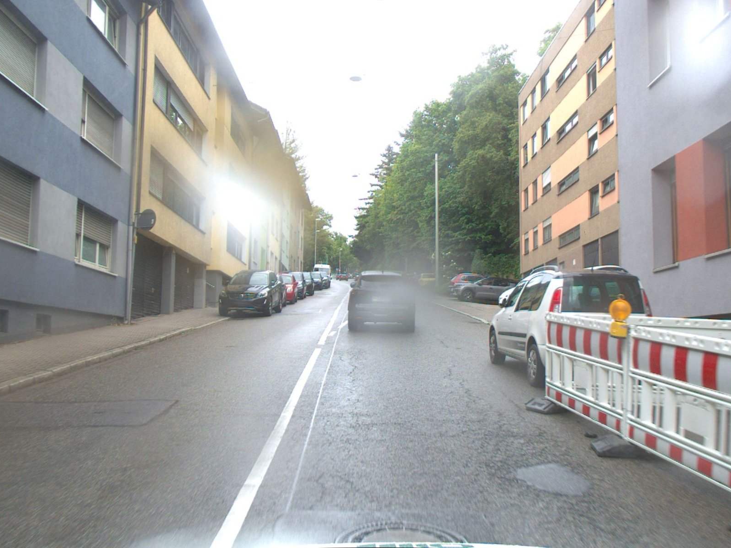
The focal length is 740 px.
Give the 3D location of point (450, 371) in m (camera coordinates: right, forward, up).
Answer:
(1.34, 11.65, -1.47)

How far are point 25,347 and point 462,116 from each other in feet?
162

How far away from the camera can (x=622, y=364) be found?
22.1 ft

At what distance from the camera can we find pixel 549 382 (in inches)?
332

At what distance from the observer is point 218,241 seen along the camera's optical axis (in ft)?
112

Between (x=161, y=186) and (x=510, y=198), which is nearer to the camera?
(x=161, y=186)

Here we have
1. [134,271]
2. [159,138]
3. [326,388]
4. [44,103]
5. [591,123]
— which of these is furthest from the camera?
[591,123]

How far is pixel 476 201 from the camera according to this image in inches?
2179

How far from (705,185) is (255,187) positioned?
119 ft

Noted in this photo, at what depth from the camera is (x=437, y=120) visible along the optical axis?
238 feet

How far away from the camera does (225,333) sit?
63.5 feet

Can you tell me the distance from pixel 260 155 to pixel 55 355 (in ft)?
118

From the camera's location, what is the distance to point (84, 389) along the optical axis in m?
9.96

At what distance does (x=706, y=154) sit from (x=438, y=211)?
4608 cm

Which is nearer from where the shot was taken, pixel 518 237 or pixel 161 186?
pixel 161 186

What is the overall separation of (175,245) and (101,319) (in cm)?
725

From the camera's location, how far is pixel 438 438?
22.7 ft

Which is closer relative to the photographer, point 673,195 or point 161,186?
point 673,195

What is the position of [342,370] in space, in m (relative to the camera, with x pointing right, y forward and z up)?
(-0.36, 11.76, -1.46)

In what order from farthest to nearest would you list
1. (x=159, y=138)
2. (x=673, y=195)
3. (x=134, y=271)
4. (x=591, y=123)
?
1. (x=591, y=123)
2. (x=159, y=138)
3. (x=134, y=271)
4. (x=673, y=195)

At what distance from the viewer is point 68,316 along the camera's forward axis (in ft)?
55.1

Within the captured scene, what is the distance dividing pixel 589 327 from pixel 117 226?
1561cm

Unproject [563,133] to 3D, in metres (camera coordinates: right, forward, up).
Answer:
(10.62, 39.38, 7.20)
